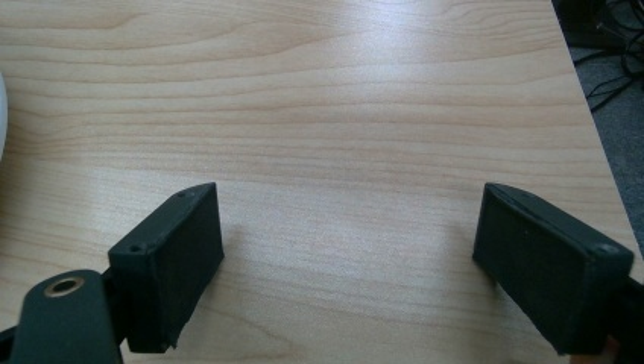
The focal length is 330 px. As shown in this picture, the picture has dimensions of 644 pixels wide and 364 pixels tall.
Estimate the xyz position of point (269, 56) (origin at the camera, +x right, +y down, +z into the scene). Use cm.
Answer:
(-2.3, -5.4, 14.3)

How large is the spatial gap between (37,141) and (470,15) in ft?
0.63

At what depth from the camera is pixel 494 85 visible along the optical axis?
0.13m

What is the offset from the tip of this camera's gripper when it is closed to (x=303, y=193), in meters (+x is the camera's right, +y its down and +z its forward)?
(-0.015, -0.003, -0.001)

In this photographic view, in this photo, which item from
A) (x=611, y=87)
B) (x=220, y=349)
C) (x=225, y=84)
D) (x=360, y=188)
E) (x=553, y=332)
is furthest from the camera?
(x=611, y=87)

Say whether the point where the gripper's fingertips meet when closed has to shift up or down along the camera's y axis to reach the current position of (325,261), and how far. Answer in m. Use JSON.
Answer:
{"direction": "down", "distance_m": 0.018}

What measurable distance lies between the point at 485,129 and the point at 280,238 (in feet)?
0.28

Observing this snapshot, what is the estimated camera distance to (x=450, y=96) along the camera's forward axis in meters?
0.13

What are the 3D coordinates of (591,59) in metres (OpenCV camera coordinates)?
(0.835, -0.377, 1.013)

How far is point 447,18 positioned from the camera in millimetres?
155

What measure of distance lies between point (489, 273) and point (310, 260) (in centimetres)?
5.2

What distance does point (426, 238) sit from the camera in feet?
0.34

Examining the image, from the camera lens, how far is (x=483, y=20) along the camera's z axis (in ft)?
0.51

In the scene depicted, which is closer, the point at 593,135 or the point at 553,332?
the point at 553,332

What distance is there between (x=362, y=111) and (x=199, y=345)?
95 millimetres

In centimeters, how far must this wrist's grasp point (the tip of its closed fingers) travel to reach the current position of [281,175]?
2.4

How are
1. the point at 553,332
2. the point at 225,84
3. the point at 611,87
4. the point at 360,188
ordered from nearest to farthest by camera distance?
the point at 553,332, the point at 360,188, the point at 225,84, the point at 611,87

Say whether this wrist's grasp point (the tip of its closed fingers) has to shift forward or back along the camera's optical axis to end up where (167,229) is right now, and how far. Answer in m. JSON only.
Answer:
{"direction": "back", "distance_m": 0.046}

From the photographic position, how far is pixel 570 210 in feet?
0.35

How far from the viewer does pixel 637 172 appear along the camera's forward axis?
0.82 m

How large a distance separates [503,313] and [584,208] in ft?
0.16

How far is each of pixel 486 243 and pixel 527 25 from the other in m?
0.12

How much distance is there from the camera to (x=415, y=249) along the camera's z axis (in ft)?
0.34

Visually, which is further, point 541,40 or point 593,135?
point 541,40

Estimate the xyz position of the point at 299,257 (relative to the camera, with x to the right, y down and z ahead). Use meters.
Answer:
(-0.007, 0.023, 0.101)

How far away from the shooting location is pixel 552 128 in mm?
124

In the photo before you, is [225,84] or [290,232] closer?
[290,232]
